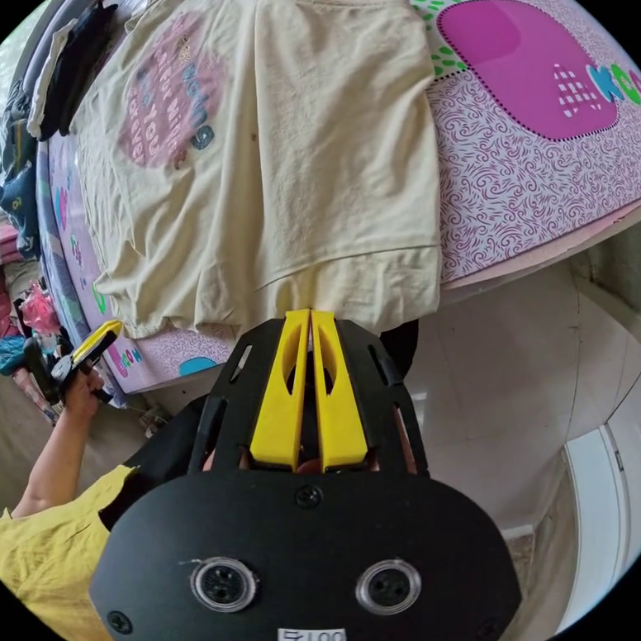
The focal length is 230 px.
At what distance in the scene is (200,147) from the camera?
16.1 centimetres

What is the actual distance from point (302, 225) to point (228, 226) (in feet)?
0.209

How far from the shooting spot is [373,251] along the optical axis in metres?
0.141

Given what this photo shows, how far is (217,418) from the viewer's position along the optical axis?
0.220 ft

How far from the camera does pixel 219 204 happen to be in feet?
0.526

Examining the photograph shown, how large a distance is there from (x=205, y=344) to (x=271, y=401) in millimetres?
237

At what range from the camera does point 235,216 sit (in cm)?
16.6

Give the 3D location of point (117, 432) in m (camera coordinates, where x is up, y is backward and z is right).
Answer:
(-1.392, -1.953, -2.437)

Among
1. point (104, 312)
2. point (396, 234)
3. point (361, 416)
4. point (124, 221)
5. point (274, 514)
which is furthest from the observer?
point (104, 312)

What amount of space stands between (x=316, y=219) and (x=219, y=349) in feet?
0.636

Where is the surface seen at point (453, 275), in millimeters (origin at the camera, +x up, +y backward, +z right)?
(29, -140, 89)

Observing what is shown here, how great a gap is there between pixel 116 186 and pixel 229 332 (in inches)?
10.76

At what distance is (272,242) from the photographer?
163 millimetres

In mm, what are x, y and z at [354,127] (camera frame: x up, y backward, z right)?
(122, -116, 24)

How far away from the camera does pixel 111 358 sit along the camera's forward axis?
54.4 centimetres

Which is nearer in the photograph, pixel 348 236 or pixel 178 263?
pixel 348 236

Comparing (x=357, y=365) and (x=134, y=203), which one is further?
(x=134, y=203)

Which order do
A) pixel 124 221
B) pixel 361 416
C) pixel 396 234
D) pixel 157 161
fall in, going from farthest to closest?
pixel 124 221 → pixel 157 161 → pixel 396 234 → pixel 361 416

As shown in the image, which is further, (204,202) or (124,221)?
(124,221)

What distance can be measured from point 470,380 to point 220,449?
1.085 m

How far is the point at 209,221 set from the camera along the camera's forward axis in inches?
7.56

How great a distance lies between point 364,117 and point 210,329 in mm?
234

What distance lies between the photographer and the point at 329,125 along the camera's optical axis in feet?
0.385
